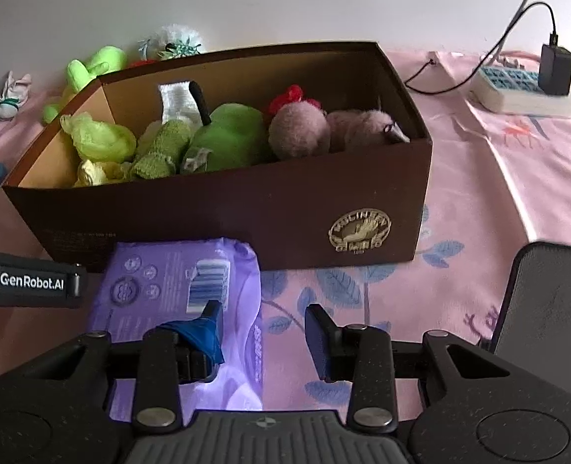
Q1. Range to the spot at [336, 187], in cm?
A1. It's 21.8cm away.

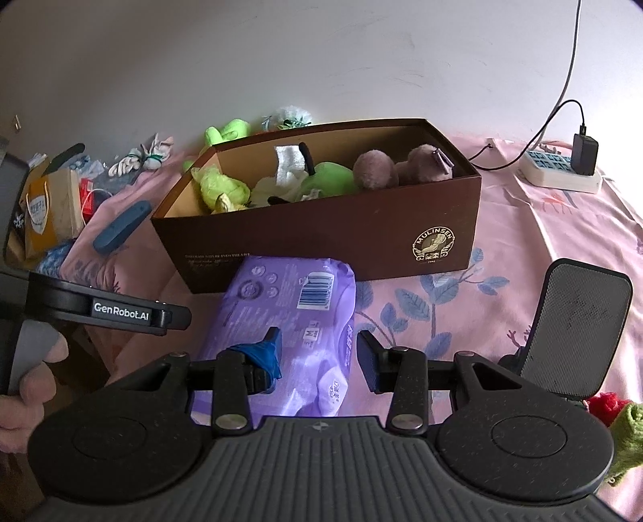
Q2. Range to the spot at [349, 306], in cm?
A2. It's 23.2cm away.

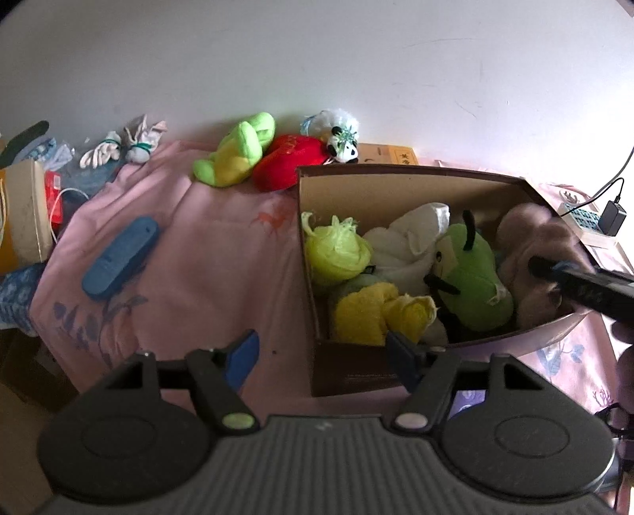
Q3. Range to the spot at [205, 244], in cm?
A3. It's 38.0cm away.

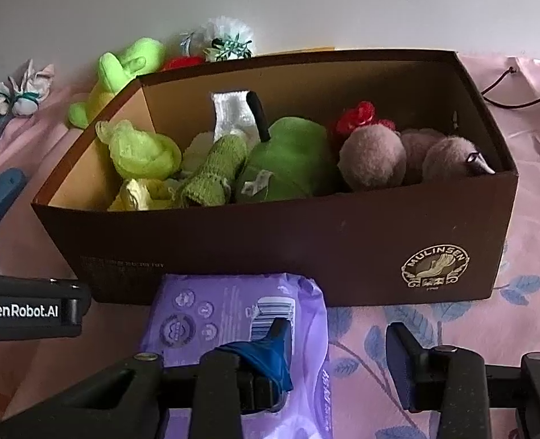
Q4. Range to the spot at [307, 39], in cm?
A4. It's 63.6cm away.

